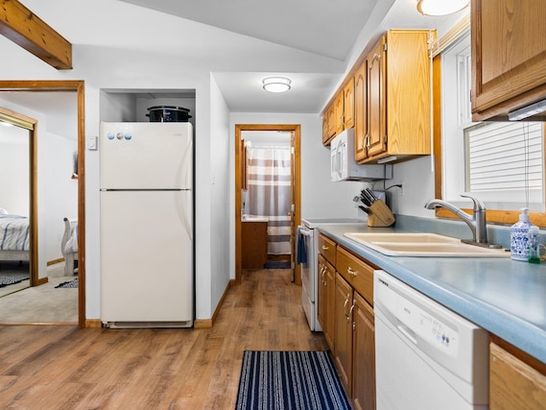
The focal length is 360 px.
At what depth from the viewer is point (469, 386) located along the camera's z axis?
2.27 feet

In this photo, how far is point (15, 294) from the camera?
4.09 m

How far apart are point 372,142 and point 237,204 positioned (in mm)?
2430

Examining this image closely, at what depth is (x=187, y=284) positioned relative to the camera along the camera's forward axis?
116 inches

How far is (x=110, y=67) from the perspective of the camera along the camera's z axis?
119 inches

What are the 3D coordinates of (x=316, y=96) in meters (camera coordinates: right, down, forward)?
(0.46, -1.15, 3.80)

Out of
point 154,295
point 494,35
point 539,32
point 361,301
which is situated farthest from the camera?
point 154,295

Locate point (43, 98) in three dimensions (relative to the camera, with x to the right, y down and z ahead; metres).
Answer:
(-2.63, -1.22, 4.14)

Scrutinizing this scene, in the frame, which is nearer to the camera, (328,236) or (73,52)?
(328,236)

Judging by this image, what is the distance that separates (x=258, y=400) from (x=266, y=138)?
16.0ft

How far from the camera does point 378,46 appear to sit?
2.26m

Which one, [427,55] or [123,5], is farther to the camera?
[123,5]

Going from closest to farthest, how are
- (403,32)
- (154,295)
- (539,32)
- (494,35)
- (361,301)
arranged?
(539,32)
(494,35)
(361,301)
(403,32)
(154,295)

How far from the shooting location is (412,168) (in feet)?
8.35

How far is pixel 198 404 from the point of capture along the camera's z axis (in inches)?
73.1

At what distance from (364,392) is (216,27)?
2.90m

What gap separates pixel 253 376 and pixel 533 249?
1.62m

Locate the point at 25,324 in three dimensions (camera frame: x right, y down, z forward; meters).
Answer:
(-2.09, 1.00, 3.06)

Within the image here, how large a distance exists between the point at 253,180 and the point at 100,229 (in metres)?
3.61

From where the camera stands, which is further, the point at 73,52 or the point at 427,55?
the point at 73,52

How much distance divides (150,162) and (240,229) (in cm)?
184

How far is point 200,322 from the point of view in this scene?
2.98 meters

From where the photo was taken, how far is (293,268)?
15.4ft
